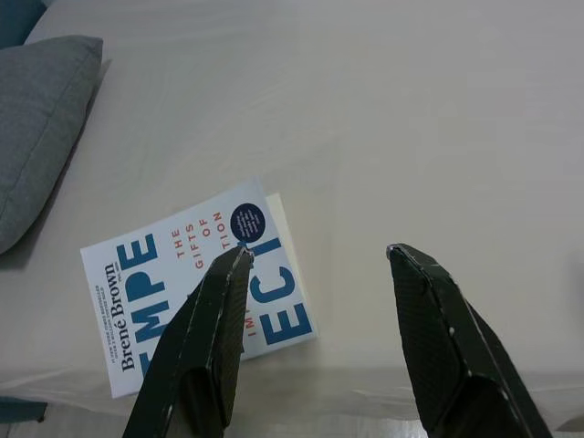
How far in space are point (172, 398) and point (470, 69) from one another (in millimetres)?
460

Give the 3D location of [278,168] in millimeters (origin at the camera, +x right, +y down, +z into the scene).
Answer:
(-20, -53, 404)

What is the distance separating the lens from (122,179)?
0.471 m

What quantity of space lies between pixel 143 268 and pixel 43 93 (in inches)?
12.80

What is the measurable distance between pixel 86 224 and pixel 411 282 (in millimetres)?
460

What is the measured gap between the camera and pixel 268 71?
0.495m

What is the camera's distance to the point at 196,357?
0.068 metres

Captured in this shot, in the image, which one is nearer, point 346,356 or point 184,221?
point 346,356

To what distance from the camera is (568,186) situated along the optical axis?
325 millimetres

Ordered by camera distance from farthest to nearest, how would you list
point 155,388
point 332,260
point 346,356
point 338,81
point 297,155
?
point 338,81, point 297,155, point 332,260, point 346,356, point 155,388

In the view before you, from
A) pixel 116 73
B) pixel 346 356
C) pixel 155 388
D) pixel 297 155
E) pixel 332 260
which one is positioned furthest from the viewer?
pixel 116 73

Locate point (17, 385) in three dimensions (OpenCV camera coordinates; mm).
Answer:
(-319, 191, 426)

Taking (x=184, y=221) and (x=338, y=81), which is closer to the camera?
(x=184, y=221)

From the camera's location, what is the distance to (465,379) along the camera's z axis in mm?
65

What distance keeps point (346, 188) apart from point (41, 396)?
0.418m

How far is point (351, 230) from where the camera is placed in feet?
1.134

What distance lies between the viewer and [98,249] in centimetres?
35.3

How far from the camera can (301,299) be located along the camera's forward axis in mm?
300

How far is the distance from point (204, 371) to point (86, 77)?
0.613 metres

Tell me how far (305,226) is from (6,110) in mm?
412

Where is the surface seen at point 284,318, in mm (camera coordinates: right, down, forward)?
(-11, 81, 303)

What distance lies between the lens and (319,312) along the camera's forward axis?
31.6 centimetres
